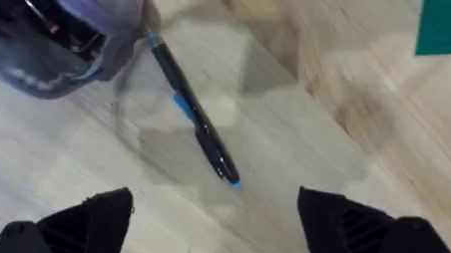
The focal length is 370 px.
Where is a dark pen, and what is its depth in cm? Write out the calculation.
Pixel: (194, 120)
Endpoints: (147, 33), (235, 186)
Size in pixels = sqrt((235 - 147)**2 + (186 - 33)**2) = 177 px
Real size ~ 14.1 cm
Depth = focal length * real size / size in pixels = 370 * 14.1 / 177 = 29.5 cm
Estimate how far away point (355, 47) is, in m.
0.28
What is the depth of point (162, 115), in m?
0.30
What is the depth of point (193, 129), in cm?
30.5
